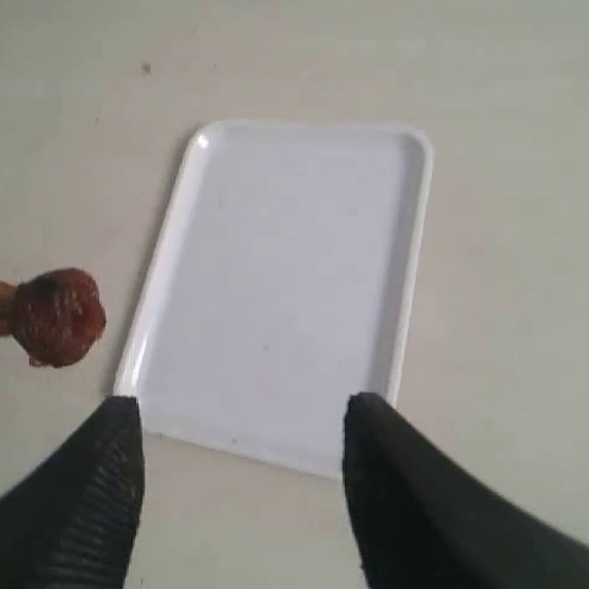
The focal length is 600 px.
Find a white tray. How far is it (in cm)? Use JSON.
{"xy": [273, 309], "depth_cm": 43.5}
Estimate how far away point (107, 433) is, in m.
0.098
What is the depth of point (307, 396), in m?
0.406
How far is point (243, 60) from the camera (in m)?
0.534
